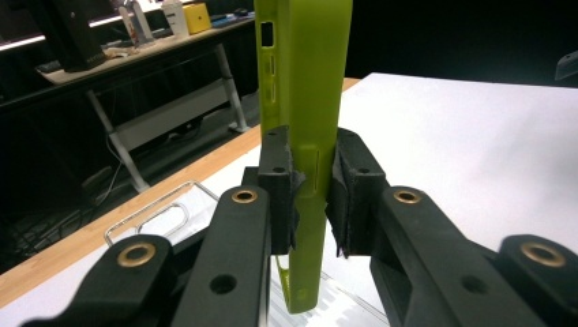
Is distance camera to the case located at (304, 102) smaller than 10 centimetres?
yes
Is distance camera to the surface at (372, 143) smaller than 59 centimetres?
yes
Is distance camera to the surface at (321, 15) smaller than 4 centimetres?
no
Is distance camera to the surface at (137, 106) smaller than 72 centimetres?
no
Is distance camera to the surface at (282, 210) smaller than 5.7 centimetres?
no
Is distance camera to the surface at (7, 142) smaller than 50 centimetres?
no
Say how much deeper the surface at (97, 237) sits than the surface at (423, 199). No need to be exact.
34 centimetres
